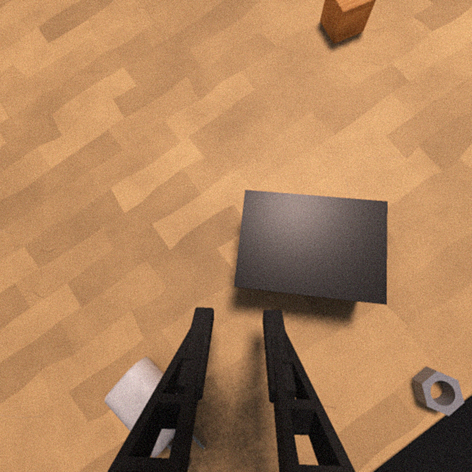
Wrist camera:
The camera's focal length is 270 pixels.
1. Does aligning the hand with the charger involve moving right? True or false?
false
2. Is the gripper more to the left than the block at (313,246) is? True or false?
true
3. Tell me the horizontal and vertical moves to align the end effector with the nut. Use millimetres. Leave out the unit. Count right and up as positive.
(117, -56)
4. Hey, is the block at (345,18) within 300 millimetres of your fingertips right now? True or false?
true
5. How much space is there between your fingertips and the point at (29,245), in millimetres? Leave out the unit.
167
